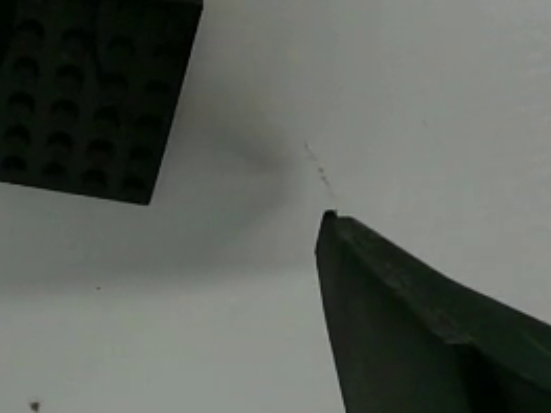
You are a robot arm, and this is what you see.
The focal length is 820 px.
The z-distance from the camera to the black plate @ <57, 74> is 5.6 inches.
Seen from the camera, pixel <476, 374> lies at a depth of 3.3 inches.
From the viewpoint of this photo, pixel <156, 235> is 6.8 inches away.
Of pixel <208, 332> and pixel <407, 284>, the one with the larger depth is pixel <208, 332>.
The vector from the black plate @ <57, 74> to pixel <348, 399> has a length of 2.9 inches.
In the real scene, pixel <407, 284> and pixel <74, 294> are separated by 3.9 inches, point to point.
